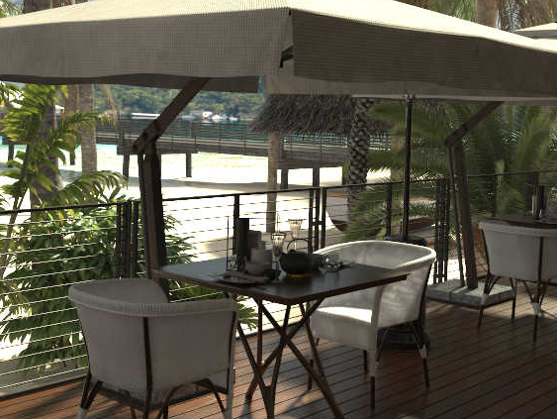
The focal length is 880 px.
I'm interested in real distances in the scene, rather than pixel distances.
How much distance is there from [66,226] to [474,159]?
6.12 metres

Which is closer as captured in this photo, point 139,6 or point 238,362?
point 139,6

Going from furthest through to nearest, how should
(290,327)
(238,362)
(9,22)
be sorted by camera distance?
1. (290,327)
2. (238,362)
3. (9,22)

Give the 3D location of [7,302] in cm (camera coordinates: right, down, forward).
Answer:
(-326, 111, 1078)

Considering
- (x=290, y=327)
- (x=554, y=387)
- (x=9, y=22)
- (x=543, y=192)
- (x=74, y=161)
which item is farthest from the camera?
(x=74, y=161)

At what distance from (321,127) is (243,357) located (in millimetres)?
17390

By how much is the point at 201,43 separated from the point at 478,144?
1119cm

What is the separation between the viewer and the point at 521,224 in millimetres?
6724

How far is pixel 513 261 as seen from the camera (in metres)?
6.21

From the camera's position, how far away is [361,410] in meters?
4.67

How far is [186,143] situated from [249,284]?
39888mm

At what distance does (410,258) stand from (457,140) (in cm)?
260

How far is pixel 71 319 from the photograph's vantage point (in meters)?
10.5

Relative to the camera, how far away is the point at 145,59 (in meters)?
3.13

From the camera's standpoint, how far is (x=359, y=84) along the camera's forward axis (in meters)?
5.45

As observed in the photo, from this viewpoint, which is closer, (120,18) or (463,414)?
(120,18)

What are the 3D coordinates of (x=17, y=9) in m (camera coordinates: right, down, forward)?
(-10.24, -7.83, 34.15)

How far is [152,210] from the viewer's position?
4.97 m

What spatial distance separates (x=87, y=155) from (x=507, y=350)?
19.4 metres

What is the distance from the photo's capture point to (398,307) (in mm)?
4772

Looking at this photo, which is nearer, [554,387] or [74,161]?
[554,387]

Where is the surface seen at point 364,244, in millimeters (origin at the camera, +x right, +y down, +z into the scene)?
(517, 205, 5287)

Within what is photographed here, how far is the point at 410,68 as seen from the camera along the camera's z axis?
317 cm
